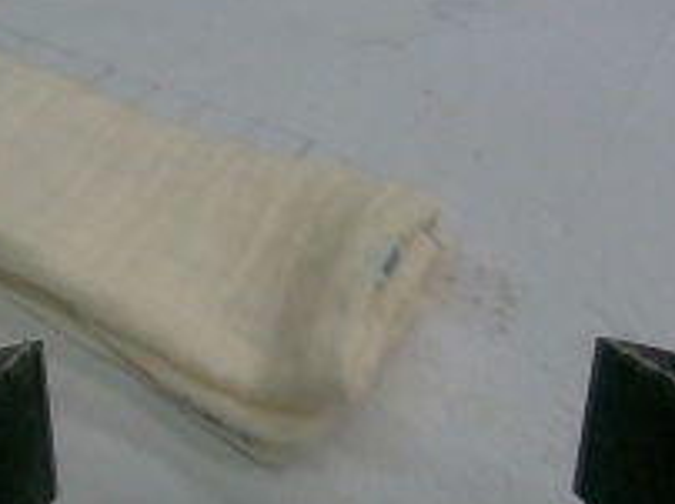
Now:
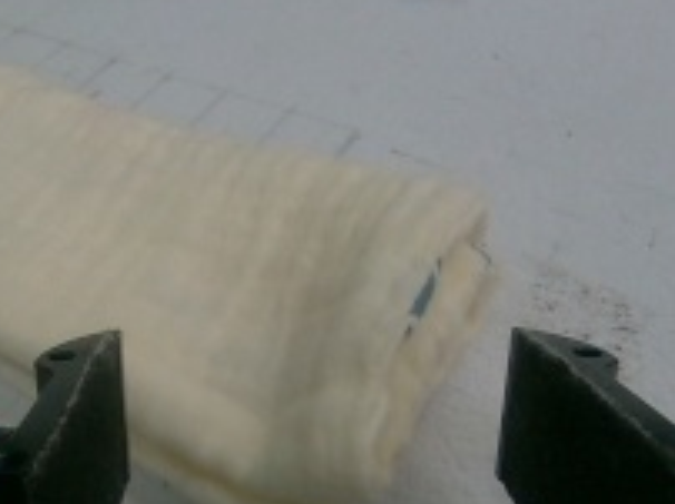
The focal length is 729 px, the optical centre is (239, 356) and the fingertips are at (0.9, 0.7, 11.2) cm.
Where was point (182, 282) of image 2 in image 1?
[199, 249]
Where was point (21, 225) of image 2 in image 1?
[69, 197]
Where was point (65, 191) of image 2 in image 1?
[102, 174]
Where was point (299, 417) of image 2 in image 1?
[295, 344]
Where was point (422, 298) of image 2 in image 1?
[389, 263]
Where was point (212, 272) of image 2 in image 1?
[223, 243]
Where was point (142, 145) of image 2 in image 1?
[165, 142]
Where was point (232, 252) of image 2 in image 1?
[239, 229]
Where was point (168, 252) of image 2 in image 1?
[189, 226]
